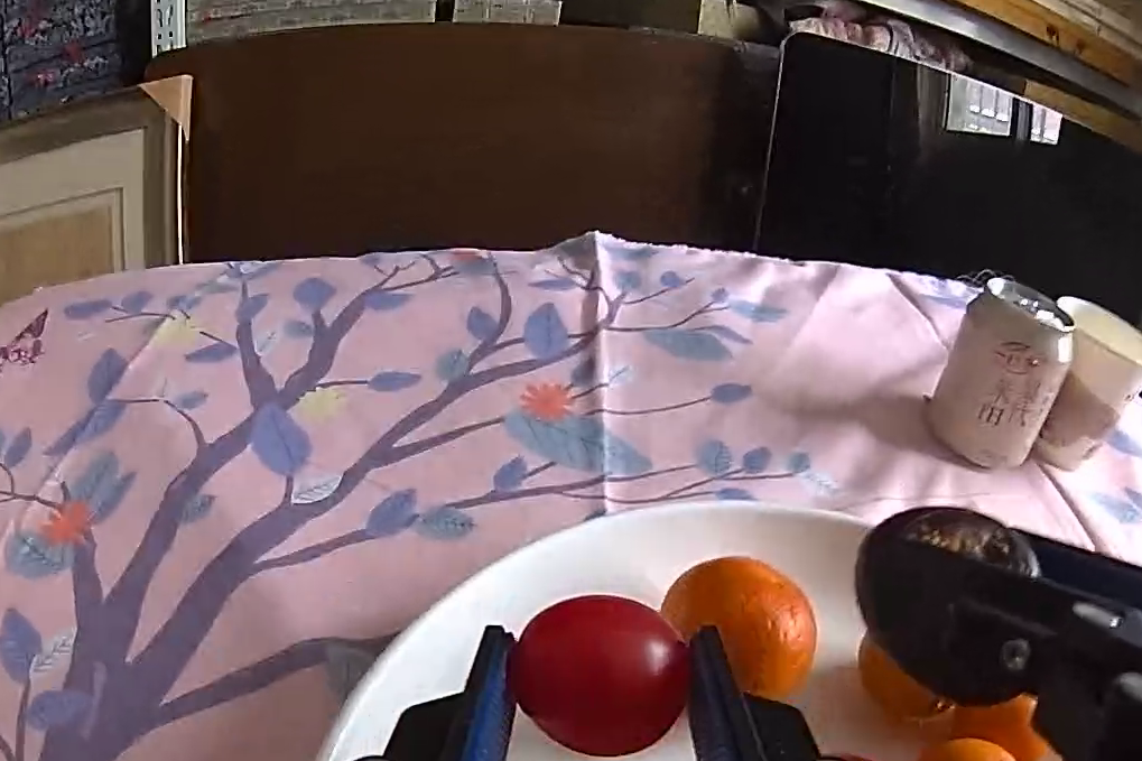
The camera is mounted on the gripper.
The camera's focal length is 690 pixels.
<question>Getting the paper cup to the red tomato located at x=597, y=668 means moving it which way on screen, right or left?</question>
<answer>Left</answer>
<question>Assess: is the red tomato located at x=597, y=668 too wide for a finger spread of 2 inches?</question>
<answer>No</answer>
<question>Taking the paper cup as the starting point, is the red tomato located at x=597, y=668 up or down in the frame?</question>
<answer>Down</answer>
<question>With respect to the red tomato located at x=597, y=668, where is the paper cup in depth from the camera: closer or farther?</question>
<answer>Farther</answer>
